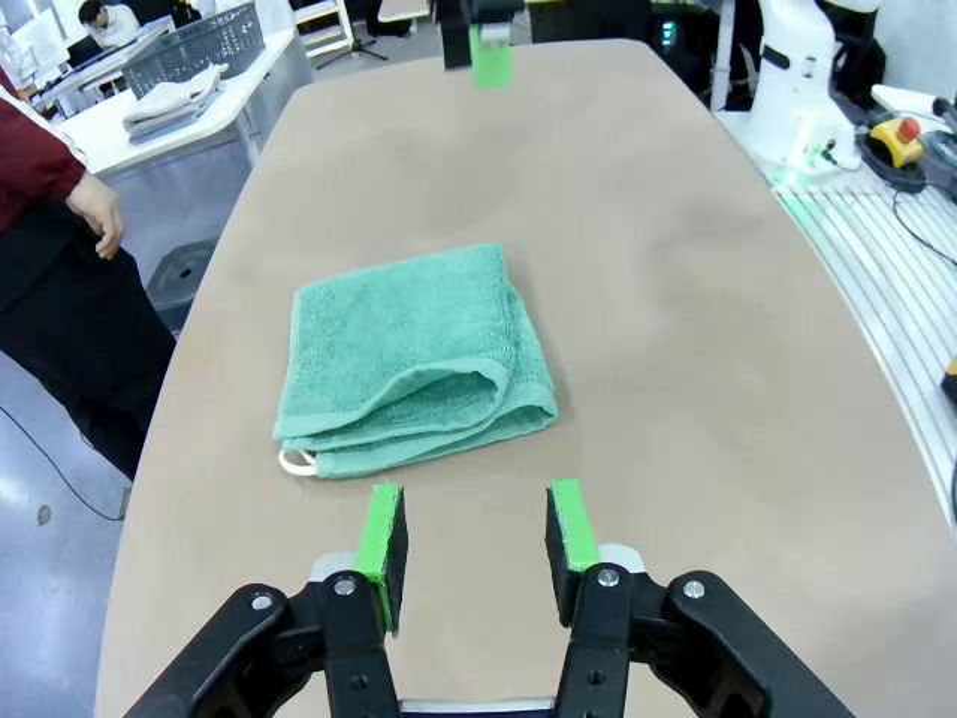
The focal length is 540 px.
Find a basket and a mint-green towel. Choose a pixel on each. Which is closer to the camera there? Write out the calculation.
Basket: at (228, 38), depth ~ 88.9 cm
Mint-green towel: at (416, 362), depth ~ 38.6 cm
Comparison: 38.6 < 88.9
Closer to the camera: mint-green towel
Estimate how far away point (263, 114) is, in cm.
115.4
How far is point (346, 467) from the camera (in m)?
0.350
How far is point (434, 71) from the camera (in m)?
0.765
